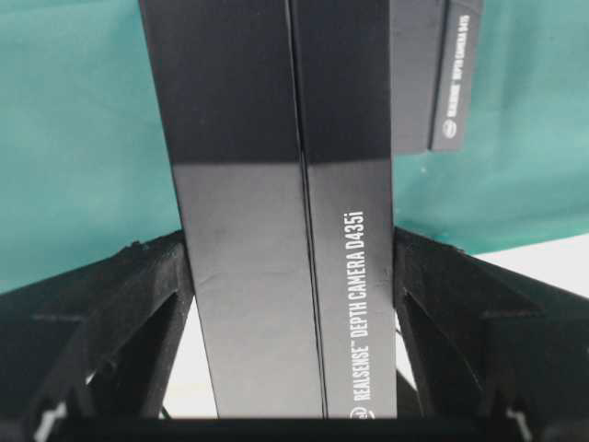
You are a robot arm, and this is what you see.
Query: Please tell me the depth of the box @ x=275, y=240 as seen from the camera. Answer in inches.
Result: 6.0 inches
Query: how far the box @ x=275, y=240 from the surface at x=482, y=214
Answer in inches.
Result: 15.5 inches
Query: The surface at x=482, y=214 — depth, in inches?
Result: 19.9 inches
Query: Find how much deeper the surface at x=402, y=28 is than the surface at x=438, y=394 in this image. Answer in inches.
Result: 7.7 inches
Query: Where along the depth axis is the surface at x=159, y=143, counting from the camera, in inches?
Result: 17.1 inches
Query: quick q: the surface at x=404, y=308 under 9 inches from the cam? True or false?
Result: True
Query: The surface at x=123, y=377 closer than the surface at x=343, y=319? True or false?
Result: True
